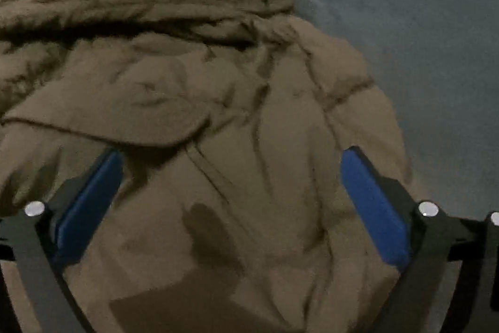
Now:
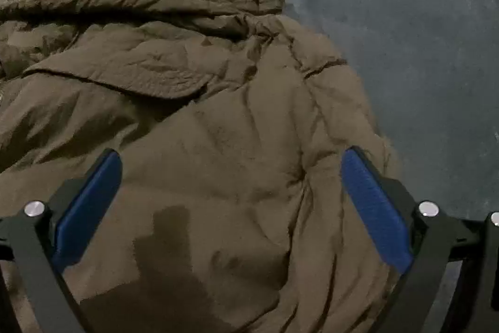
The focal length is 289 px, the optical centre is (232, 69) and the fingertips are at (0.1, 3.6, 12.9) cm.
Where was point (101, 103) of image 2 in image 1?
[88, 157]
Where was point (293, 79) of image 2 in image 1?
[312, 113]
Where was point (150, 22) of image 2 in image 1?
[143, 34]
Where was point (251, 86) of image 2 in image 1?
[262, 118]
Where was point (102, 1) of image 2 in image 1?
[87, 14]
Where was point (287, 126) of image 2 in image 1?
[305, 177]
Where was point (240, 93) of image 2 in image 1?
[249, 129]
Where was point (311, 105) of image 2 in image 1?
[335, 149]
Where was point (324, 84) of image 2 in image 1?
[350, 118]
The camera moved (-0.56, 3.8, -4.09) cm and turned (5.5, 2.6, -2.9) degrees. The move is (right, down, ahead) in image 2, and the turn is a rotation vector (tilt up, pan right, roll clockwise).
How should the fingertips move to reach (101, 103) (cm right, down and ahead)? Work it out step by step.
In image 1: (88, 157)
Lens distortion: too large to triangulate
Depth by eye ≈ 17.7 cm
Right of the camera ≈ -8.7 cm
Down from the camera ≈ 2.3 cm
From the fingertips = (right, down, depth) − fingertips = (-8.7, 2.3, 17.7) − (0.1, 3.6, 12.9) = (-8.8, -1.3, 4.8) cm
If I closed now, would that point be between the fingertips? no
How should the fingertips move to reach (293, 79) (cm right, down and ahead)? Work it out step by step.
In image 1: (312, 113)
Lens distortion: small
Corrected for the turn = (312, 113) rotated by (-5.5, -2.6, 2.9) degrees = (296, 145)
Disparity in y = 145 − 79 = 66 px
Pixels from centre = 145 − 69 = 76 px
Depth = (focal length × move down − pixels from centre × move ahead) ÷ disparity = (289 × 3.8 − 76 × (-4.09)) ÷ 66 = (1098.2 − (-310.84)) ÷ 66 = 1409.04 ÷ 66 = 21.3 cm
Right of the camera = (x − centre x) × depth ÷ focal length = (293 − 232) × 21.3 ÷ 289 = 4.5 cm
Down from the camera = (y − centre y) × depth ÷ focal length = (79 − 69) × 21.3 ÷ 289 = 0.7 cm
From the fingertips = (right, down, depth) − fingertips = (4.5, 0.7, 21.3) − (0.1, 3.6, 12.9) = (4.4, -2.9, 8.4) cm
If I closed now, would that point be between the fingertips? no
